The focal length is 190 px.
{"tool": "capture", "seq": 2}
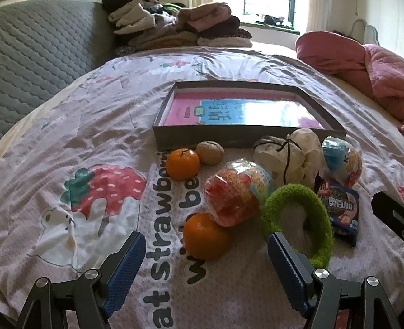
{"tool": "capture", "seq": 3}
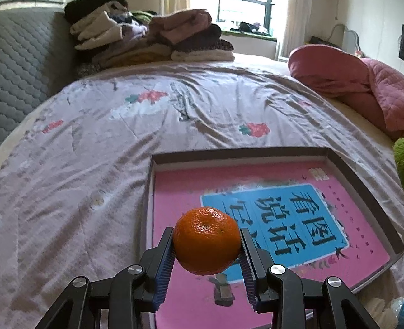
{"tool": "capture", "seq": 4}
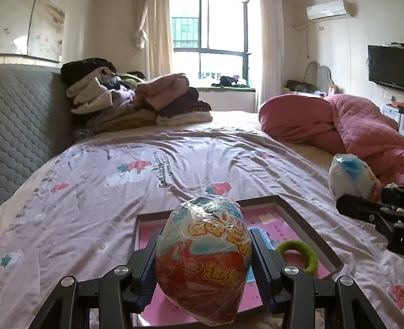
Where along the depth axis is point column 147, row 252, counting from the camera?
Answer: 0.088 meters.
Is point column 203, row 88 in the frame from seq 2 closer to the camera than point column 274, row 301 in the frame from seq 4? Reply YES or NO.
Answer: NO.
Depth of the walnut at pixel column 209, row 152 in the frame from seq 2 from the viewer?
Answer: 0.225 meters.
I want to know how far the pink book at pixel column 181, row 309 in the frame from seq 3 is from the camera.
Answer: 0.129 meters.
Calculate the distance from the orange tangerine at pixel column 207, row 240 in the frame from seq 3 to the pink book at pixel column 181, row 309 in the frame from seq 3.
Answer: 0.095 meters.
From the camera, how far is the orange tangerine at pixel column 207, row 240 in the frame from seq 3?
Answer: 0.092 meters.
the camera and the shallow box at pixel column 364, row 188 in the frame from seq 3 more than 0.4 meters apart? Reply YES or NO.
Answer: NO.
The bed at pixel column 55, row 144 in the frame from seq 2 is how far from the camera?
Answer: 0.288 meters.
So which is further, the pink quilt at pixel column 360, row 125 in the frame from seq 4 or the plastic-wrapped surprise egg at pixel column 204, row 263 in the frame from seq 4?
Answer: The pink quilt.
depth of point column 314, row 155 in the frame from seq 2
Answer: 0.193 meters.
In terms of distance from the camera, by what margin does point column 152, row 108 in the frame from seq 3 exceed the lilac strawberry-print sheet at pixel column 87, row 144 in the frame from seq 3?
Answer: 0.113 meters.
